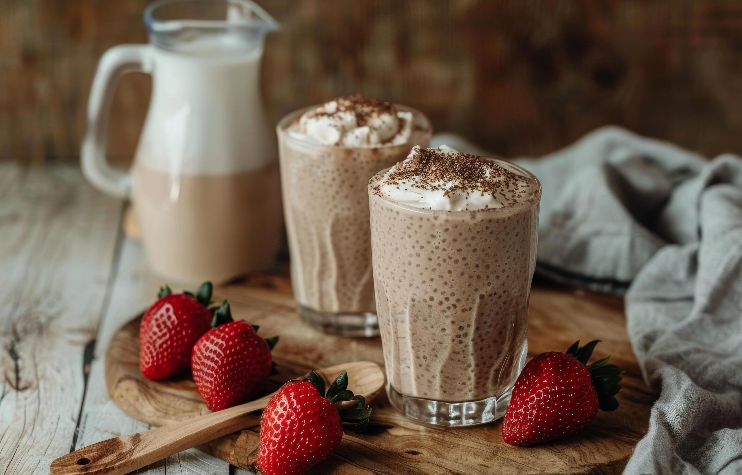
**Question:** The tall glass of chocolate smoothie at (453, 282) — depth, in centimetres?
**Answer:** About 51.2 centimetres

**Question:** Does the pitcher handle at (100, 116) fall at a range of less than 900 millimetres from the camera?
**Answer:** Yep

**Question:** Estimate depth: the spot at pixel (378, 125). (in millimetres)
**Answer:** About 591 millimetres

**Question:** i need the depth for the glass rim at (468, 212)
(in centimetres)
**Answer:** About 49.9 centimetres

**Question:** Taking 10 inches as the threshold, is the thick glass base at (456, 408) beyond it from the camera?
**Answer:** Yep

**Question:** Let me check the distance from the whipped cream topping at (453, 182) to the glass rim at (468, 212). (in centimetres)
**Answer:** About 1.9 centimetres

